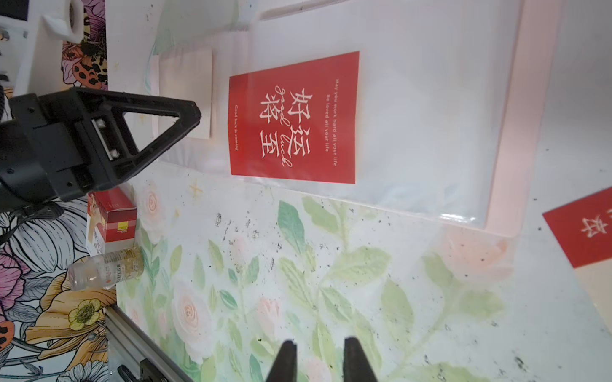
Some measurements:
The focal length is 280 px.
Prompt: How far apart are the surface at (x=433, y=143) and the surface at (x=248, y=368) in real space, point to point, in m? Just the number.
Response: 0.322

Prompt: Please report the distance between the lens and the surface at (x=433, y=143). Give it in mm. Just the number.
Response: 185

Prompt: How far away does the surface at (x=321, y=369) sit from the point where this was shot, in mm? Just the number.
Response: 274

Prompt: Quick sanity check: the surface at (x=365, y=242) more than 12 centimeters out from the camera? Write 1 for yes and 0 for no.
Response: 1

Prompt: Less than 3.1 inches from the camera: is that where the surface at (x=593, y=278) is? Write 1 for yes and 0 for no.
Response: 0

